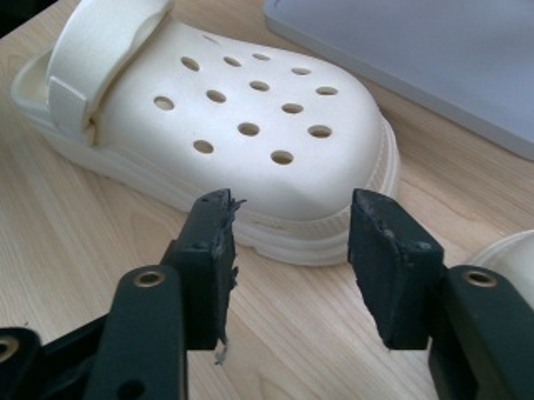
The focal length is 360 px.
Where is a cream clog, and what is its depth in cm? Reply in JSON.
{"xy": [189, 112], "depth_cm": 16.2}
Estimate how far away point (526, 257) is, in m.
0.11
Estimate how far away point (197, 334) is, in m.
0.08
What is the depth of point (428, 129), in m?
0.21
